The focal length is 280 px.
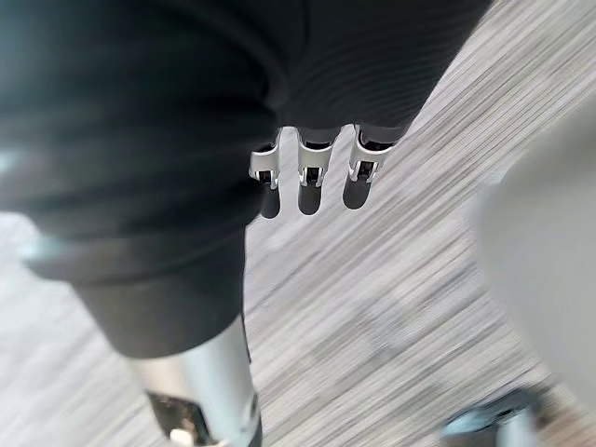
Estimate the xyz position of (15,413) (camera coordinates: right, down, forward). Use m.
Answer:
(-0.813, 0.525, 0.798)

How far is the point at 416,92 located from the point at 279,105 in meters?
0.040

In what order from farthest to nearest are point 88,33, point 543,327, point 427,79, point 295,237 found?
point 295,237, point 543,327, point 427,79, point 88,33

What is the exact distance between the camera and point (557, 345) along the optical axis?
384 millimetres

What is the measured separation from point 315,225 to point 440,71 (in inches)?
18.11

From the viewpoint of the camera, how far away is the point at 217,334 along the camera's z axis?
0.073 m

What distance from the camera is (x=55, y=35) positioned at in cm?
4.2

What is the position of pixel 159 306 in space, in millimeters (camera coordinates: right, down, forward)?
(-28, 16, 60)

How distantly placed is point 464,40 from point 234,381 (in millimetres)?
117

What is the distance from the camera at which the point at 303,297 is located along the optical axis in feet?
1.733

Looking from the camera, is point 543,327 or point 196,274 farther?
point 543,327

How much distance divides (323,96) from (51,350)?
1.002 m

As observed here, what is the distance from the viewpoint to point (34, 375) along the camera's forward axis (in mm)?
769

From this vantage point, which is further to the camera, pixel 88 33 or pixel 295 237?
pixel 295 237

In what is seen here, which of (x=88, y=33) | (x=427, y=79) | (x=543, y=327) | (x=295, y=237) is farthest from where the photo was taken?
(x=295, y=237)

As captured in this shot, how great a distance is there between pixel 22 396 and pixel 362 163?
1.150 m

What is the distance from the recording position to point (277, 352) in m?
0.539

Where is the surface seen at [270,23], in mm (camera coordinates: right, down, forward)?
(-4, -38, 50)

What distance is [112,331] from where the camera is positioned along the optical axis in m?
0.063

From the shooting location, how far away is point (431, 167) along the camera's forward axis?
487mm

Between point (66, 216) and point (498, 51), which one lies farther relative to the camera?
point (498, 51)

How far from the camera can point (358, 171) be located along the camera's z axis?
0.153 m

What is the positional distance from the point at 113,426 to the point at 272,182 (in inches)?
32.36
